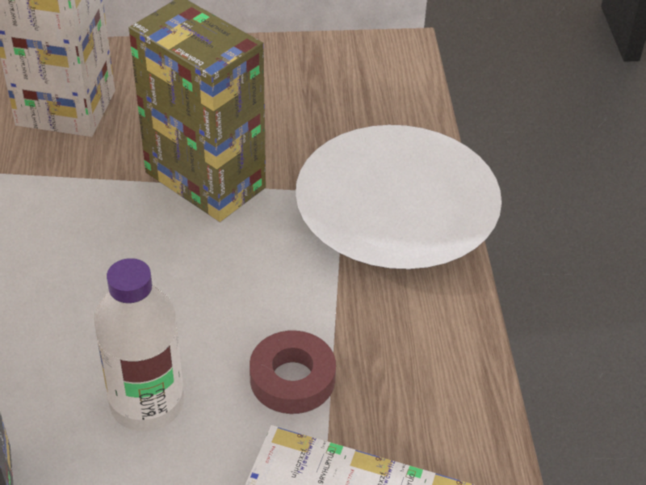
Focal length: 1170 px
Straight-line distance, the surface at (136, 170) to the box at pixel (200, 106): 16 cm.
Straight-line distance, the plate at pixel (398, 196) to the surface at (157, 168): 22 cm.
Straight-line distance, the surface at (488, 137) to the surface at (48, 62): 123 cm.
